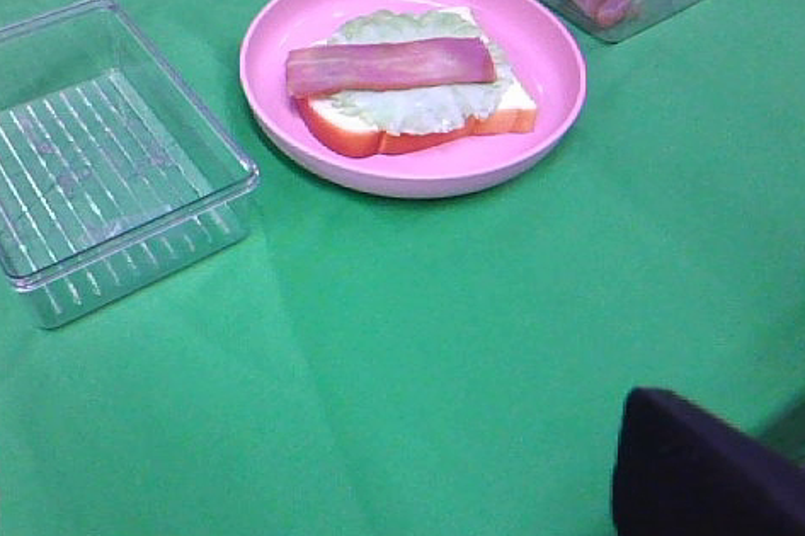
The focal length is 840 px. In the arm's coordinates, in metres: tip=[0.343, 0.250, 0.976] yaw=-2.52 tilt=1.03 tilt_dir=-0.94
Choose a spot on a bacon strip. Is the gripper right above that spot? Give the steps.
Bacon strip: at (450, 60)
Where the gripper would land: below the picture
Offset right in the picture ≈ 0.095 m
Offset up in the picture ≈ 0.349 m
Picture right, in the arm's axes = (cos(yaw), sin(yaw)) = (cos(-2.52), sin(-2.52)) = (-0.813, -0.582)
Picture up, in the arm's axes = (-sin(yaw), cos(yaw)) = (0.582, -0.813)
Move = offset right × picture right + offset up × picture up = 0.095 × (-0.813, -0.582) + 0.349 × (0.582, -0.813) = (0.126, -0.339) m
New position = tip + move = (0.343, 0.250) + (0.126, -0.339) = (0.469, -0.089) m
Distance to move = √(0.126² + (-0.339)²) = 0.362 m
Lined up (within 0.02 m)? 0.362 ≥ 0.02, so no
